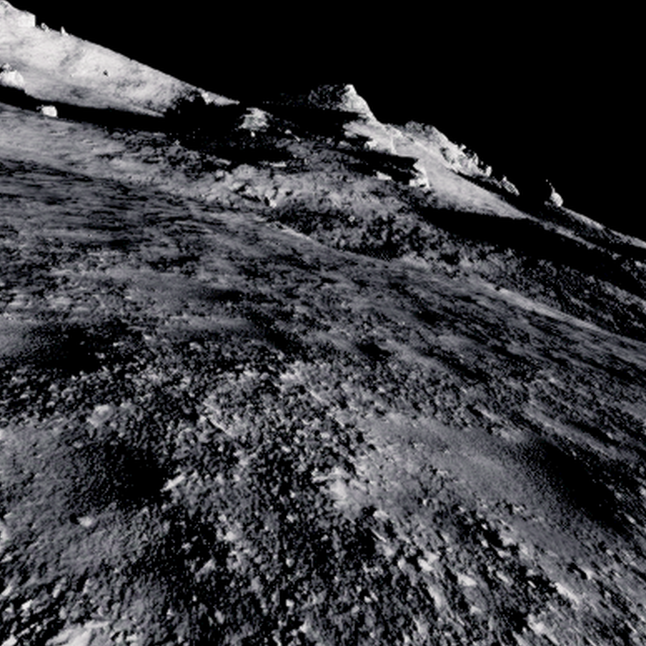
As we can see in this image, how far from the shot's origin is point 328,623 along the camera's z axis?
4.76ft

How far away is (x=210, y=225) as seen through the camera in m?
14.5

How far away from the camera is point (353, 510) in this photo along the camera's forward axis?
2124 millimetres

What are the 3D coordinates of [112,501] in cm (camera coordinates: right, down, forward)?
(-67, 56, 164)

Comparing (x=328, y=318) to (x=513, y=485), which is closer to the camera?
(x=513, y=485)

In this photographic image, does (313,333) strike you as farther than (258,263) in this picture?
No

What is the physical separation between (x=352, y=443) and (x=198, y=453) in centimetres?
96

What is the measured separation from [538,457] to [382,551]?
2.18 metres

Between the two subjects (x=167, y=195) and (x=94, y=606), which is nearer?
(x=94, y=606)

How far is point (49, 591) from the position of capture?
122 centimetres

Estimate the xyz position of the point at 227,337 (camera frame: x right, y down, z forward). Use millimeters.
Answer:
(-823, 112, 4464)

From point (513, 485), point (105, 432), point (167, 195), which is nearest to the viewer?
point (105, 432)

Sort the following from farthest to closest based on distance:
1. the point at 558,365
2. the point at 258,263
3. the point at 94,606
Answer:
the point at 258,263, the point at 558,365, the point at 94,606

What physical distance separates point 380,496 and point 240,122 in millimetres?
64594

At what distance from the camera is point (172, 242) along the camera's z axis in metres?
9.65

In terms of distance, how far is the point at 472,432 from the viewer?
3.85 meters

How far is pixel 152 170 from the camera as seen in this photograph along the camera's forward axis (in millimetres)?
28514

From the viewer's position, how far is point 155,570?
141 cm

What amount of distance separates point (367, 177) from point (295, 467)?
50.3 meters

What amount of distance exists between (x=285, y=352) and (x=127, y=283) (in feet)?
7.02

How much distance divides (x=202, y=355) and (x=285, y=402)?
0.83 m

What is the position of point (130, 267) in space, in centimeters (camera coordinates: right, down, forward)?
(-241, -70, 642)

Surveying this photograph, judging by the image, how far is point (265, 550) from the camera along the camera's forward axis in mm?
1670
